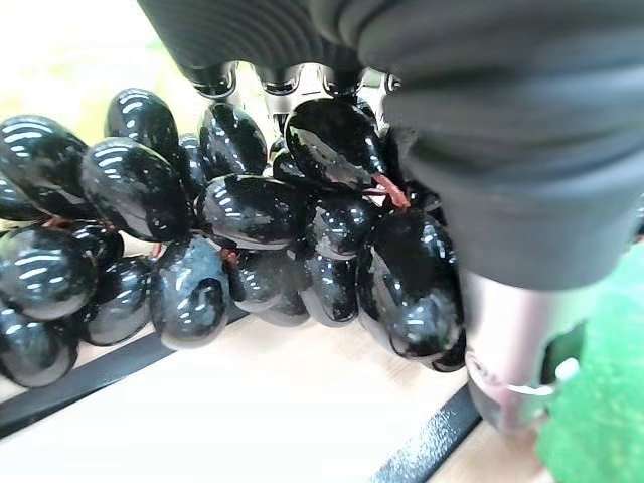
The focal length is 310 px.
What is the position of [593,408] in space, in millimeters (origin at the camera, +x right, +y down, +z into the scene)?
(77, 43, 91)

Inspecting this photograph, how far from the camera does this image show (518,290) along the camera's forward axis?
2.49 inches

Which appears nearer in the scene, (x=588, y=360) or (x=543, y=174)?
(x=543, y=174)

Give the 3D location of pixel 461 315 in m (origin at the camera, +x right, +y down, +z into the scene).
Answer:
(0.032, 0.013, 0.076)

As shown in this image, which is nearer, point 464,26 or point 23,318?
point 464,26

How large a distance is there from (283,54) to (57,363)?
4.33 inches

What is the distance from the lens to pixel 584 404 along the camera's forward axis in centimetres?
9.3

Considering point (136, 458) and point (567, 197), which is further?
point (136, 458)

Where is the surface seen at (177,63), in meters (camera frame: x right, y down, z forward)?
(-0.040, -0.053, 0.085)

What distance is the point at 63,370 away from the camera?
0.306 feet

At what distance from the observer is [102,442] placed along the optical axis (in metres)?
0.093

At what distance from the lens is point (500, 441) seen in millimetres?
99

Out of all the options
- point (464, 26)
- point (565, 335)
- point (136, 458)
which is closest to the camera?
point (464, 26)

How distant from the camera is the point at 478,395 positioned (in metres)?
0.078

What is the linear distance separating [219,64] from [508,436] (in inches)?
5.51

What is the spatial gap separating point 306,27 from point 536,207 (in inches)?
2.27

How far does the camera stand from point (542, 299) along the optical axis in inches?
2.45

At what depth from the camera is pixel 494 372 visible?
71mm

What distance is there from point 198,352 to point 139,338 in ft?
0.067

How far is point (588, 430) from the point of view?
9.1cm

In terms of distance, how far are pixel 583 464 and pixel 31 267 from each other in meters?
0.160

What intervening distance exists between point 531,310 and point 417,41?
0.054 metres

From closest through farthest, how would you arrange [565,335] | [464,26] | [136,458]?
[464,26]
[565,335]
[136,458]
